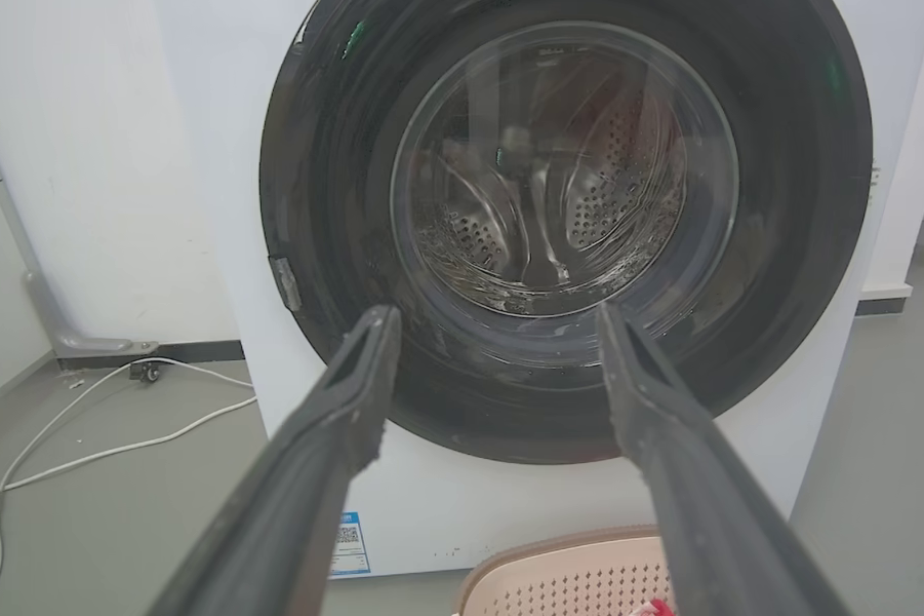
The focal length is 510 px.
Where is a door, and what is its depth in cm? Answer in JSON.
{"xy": [327, 190], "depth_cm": 39.9}
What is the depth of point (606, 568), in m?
0.543
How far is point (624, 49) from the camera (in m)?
0.397
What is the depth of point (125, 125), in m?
0.909
